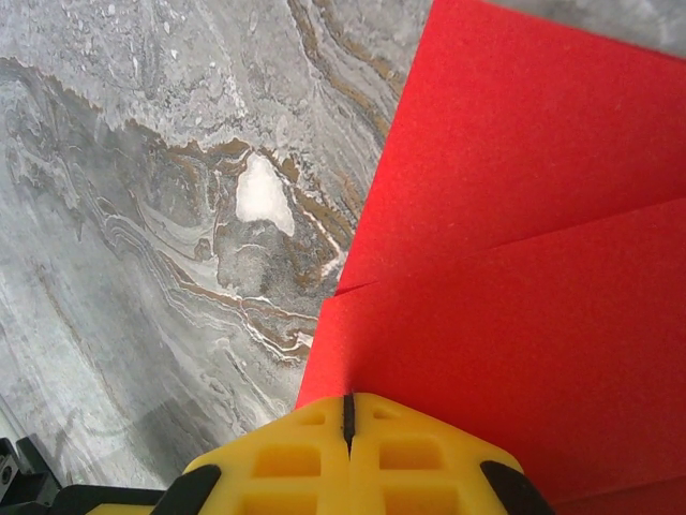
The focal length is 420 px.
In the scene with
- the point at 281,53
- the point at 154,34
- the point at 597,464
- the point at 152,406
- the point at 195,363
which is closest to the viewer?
the point at 597,464

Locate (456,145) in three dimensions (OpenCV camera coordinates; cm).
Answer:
(1.7, -1.8, 6.5)

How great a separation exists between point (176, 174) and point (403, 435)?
0.315 feet

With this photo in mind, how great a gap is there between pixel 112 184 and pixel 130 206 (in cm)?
1.4

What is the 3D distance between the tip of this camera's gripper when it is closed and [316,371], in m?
0.013

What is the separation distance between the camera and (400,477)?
0.059 meters

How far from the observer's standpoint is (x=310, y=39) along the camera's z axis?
8.0 cm

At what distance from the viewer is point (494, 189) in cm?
6.3

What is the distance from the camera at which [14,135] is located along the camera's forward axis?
217mm

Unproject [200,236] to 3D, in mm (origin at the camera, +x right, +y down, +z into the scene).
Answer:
(-42, -6, 122)

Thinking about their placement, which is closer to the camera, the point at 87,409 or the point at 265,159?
the point at 265,159

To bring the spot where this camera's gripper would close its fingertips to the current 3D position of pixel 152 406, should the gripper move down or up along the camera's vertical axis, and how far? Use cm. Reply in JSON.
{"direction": "down", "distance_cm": 2.8}

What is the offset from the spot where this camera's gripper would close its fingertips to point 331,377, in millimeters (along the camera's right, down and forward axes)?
(-4, -8, 4)

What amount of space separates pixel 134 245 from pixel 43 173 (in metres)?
0.093

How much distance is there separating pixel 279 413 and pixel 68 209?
0.146 m

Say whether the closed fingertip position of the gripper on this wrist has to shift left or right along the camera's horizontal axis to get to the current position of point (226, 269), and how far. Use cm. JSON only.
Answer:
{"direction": "left", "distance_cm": 3.4}

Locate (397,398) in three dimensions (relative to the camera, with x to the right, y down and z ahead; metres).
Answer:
(0.011, 0.028, 0.084)

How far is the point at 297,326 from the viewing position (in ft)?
0.338

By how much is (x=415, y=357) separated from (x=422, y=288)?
0.014 metres

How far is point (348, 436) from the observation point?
0.235 ft

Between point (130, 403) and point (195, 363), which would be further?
point (130, 403)

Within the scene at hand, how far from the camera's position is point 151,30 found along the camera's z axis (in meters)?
0.114

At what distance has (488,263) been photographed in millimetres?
65

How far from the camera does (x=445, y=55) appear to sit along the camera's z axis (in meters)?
0.063

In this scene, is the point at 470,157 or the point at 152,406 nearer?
the point at 470,157

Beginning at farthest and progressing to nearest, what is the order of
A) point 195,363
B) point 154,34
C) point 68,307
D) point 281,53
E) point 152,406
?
1. point 68,307
2. point 152,406
3. point 195,363
4. point 154,34
5. point 281,53

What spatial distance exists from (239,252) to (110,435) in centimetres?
18.5
